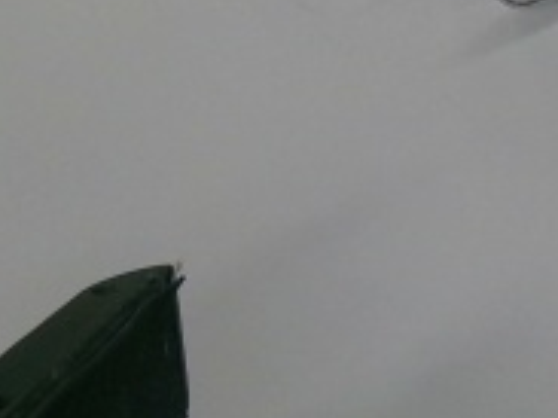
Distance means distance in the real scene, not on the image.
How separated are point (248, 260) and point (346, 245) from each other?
33mm

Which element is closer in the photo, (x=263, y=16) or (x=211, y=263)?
(x=211, y=263)

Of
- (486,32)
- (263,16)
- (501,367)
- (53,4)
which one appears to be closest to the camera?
(501,367)

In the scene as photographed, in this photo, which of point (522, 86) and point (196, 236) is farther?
point (522, 86)

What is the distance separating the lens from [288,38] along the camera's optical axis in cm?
30.9

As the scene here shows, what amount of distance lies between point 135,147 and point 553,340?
0.169 metres

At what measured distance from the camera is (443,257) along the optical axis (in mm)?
214

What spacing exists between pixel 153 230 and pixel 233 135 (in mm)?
52

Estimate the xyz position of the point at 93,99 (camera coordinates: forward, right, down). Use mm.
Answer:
(291, -74, -44)

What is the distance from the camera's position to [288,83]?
286mm

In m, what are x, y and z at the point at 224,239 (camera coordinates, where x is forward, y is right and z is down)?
(0.231, -0.018, 0.011)

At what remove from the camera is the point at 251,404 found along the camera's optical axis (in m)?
0.188

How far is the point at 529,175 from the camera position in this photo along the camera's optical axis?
235mm

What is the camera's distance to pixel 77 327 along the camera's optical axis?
7.9 centimetres

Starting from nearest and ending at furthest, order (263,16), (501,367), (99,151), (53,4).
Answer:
1. (501,367)
2. (99,151)
3. (263,16)
4. (53,4)

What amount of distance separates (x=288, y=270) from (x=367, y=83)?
10.2 cm

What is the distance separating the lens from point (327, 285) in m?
0.213

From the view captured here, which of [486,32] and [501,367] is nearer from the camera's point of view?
[501,367]

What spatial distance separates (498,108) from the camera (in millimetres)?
262

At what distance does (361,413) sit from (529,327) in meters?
0.059

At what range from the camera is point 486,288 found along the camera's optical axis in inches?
8.04

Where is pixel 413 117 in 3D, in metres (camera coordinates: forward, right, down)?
(0.264, 0.054, -0.037)

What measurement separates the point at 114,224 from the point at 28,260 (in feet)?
0.095
